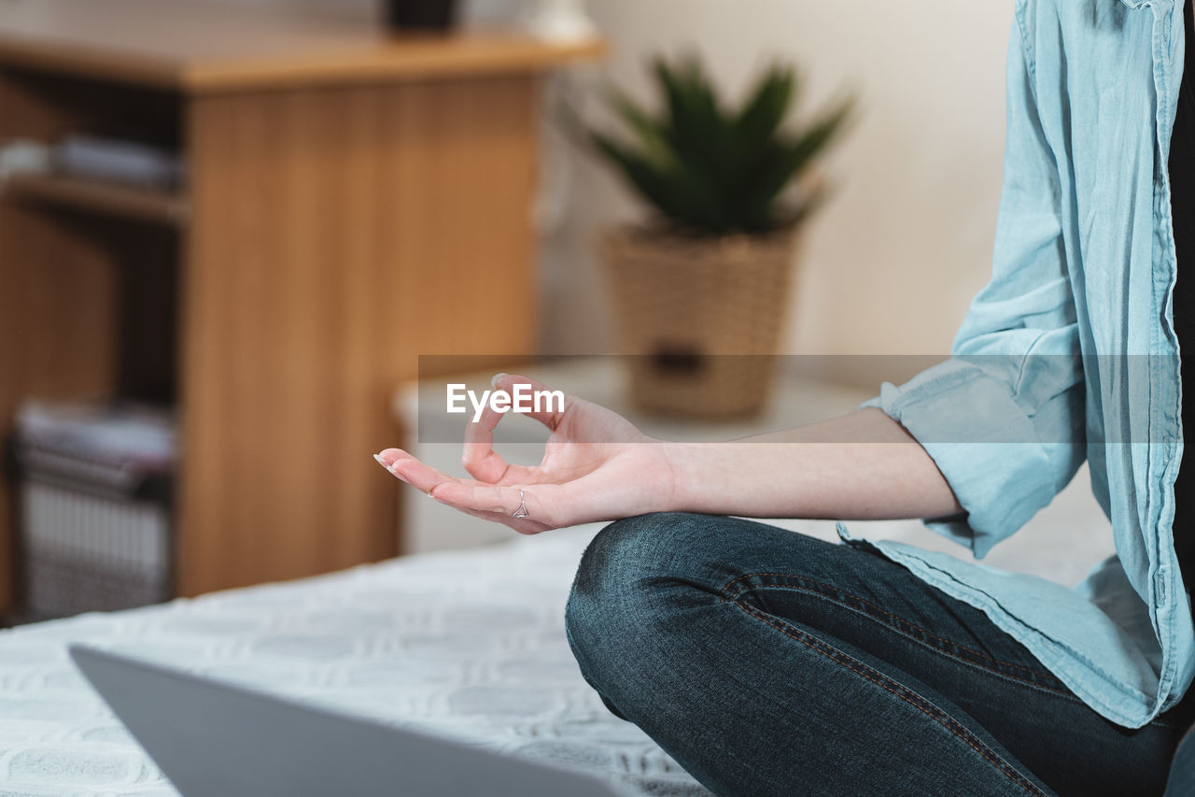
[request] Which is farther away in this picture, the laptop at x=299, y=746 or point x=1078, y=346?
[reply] Point x=1078, y=346
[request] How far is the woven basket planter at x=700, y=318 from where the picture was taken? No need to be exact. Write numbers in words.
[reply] Two hundred two centimetres
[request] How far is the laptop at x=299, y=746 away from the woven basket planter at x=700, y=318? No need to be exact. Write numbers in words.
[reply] One hundred twelve centimetres
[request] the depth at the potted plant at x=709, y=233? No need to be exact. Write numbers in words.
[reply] Two hundred four centimetres
